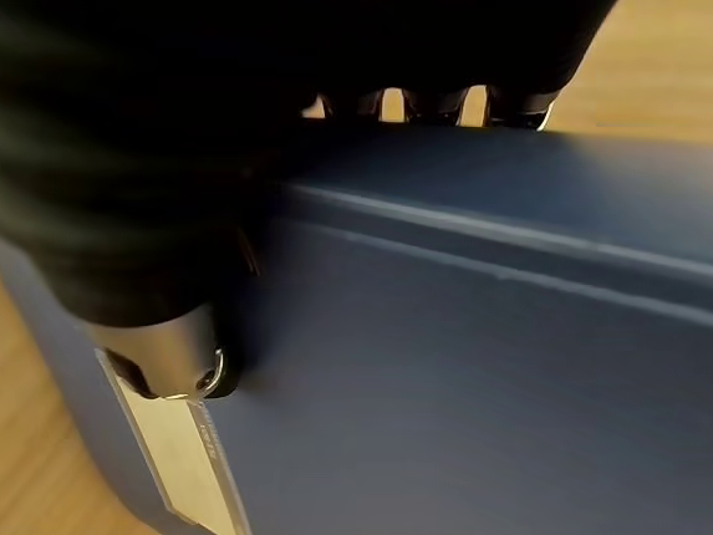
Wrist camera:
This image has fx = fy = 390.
farther object (point (213, 469) | point (451, 409)): point (213, 469)
camera range gap point (151, 478) over point (357, 213): 91 mm
d(point (451, 409), point (444, 472)): 18 mm
point-to-point distance point (424, 467)–point (340, 370): 29 mm
point (424, 467) distance from lens: 86 mm
point (151, 478) ↔ point (357, 213) distance: 158 mm
point (340, 370) distance from lens: 83 mm
point (444, 472) depth from viewpoint: 84 mm
